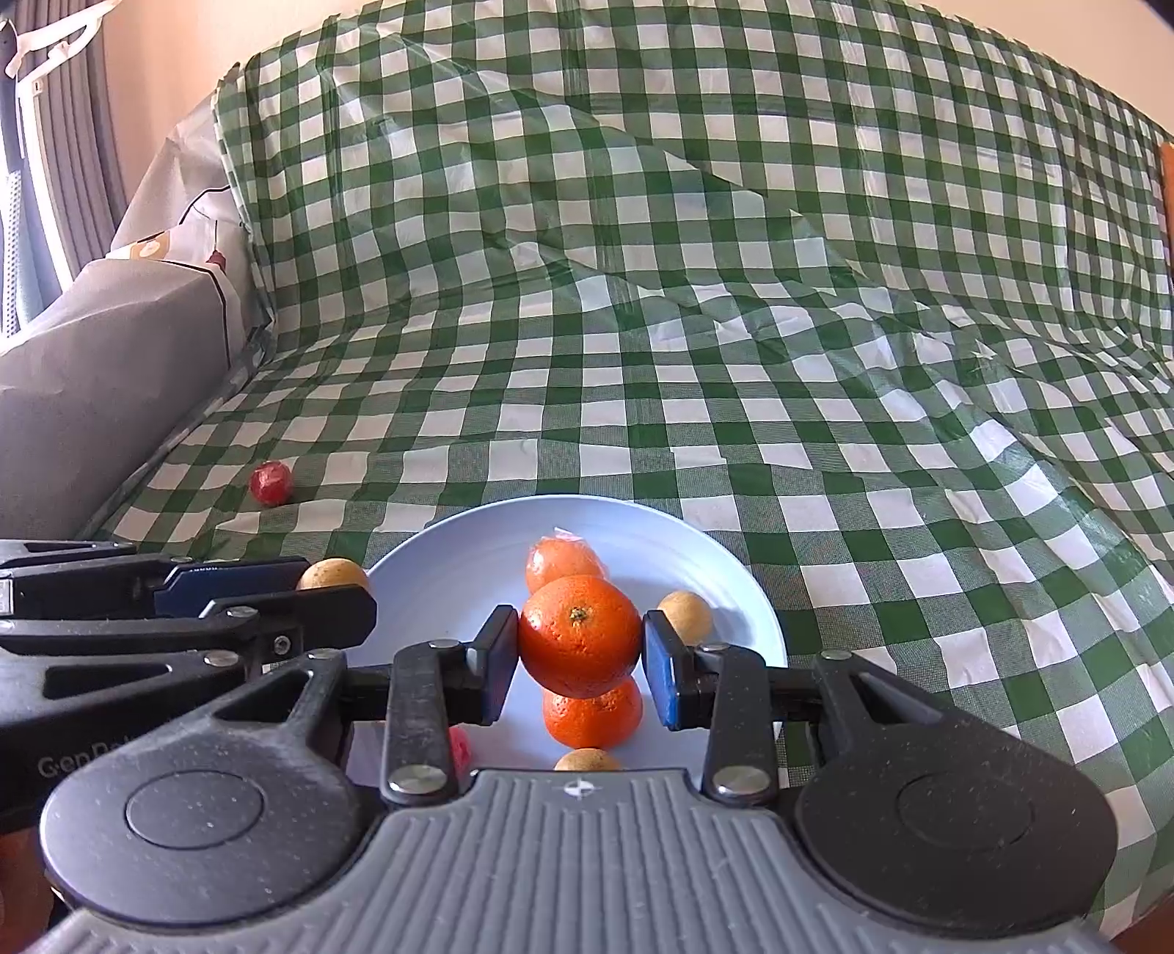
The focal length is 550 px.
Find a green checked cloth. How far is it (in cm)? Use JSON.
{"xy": [821, 282], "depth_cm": 50.4}
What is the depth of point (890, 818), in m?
0.045
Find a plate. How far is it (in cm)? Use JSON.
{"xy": [446, 577], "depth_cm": 27.6}
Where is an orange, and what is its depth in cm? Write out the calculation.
Location: (577, 627)
Opposite edges: (579, 575), (579, 698)
Apparent size = 698 - 575 = 123 px
Physical size ≈ 3.2 cm
Distance = focal length · physical size / apparent size = 550 · 3.2 / 123 = 14.3 cm
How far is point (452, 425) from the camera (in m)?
0.413
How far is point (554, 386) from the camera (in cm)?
44.2
